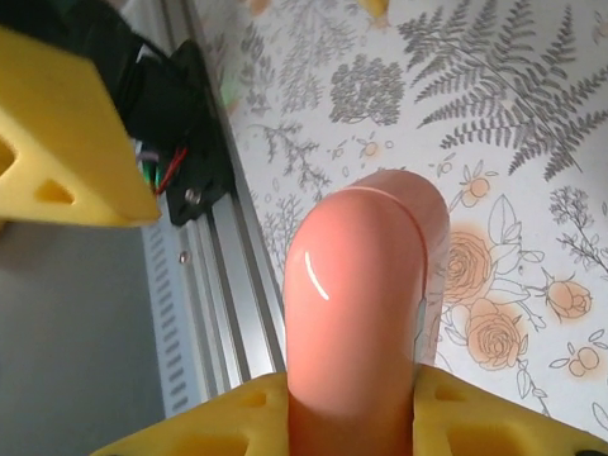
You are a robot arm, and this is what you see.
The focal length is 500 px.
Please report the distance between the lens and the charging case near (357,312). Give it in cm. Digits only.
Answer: 7.2
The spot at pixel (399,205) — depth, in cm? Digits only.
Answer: 7.7
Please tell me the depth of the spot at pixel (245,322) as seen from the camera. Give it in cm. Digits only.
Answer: 34.7
